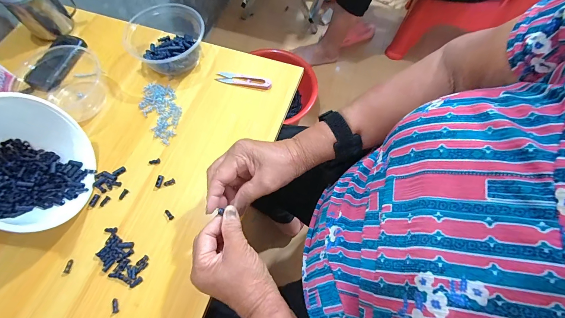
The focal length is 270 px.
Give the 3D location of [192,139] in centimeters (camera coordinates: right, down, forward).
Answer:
(-14.9, -3.3, 44.3)

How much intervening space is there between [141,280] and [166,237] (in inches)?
2.36

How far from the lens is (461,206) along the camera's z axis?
0.171 meters

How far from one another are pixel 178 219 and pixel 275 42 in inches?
38.47

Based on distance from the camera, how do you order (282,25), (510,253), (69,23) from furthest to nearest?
(282,25), (69,23), (510,253)

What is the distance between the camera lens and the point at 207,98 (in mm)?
472

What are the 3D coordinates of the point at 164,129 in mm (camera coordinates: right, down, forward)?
(-196, -50, 444)

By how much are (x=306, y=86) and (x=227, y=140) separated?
65.5 cm

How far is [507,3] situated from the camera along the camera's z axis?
2.780 feet

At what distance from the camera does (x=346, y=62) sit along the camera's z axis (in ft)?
3.690

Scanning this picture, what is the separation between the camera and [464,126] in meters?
0.190

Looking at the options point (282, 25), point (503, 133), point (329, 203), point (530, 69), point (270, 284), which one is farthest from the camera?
point (282, 25)

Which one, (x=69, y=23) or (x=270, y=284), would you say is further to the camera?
(x=69, y=23)

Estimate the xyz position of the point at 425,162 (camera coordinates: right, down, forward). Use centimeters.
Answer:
(10.6, 0.3, 19.7)

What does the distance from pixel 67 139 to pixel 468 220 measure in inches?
20.35

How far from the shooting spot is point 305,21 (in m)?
1.183

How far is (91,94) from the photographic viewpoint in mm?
465

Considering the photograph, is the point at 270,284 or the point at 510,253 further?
the point at 270,284

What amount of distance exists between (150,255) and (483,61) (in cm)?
44.3

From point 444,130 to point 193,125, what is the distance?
373mm

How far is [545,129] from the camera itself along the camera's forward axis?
0.156 m

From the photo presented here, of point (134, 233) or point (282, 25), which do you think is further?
point (282, 25)

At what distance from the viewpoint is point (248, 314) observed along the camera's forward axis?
27.5 centimetres
